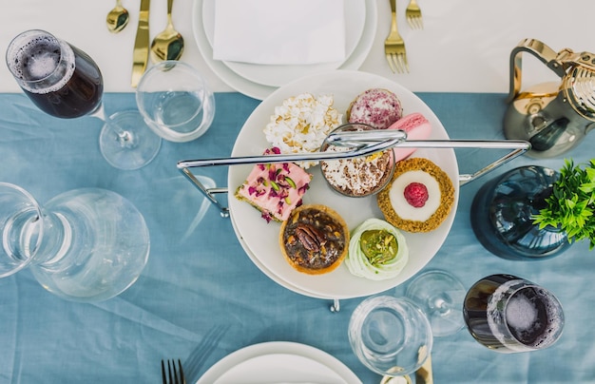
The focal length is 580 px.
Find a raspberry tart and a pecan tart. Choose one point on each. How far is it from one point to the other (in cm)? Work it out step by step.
Raspberry tart: pixel (417, 196), depth ≈ 57.1 cm
Pecan tart: pixel (314, 240), depth ≈ 57.1 cm
Gap across the image ≈ 11.0 cm
Depth gap = 57.1 − 57.1 = 0.0 cm
Straight-line distance = √(gap across the image² + depth gap²) = √(11.0² + 0.0²) = 11.0 cm
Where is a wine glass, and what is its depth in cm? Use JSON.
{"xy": [78, 94], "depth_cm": 57.5}
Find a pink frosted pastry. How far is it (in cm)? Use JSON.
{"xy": [275, 188], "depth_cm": 56.1}
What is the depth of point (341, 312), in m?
0.65
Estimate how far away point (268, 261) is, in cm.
58.1
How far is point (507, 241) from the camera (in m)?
0.62
